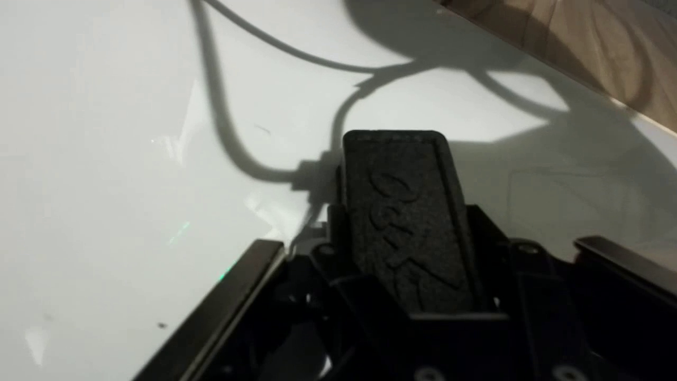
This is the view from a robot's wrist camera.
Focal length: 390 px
how far away is the point at (161, 359) from the dark grey block-shaped eraser @ (399, 174)
0.109 m
How far away from the viewer does the dark grey block-shaped eraser @ (399, 174) sit?
0.160 m
How much distance separates the camera from the point at (197, 333)?
0.087 m
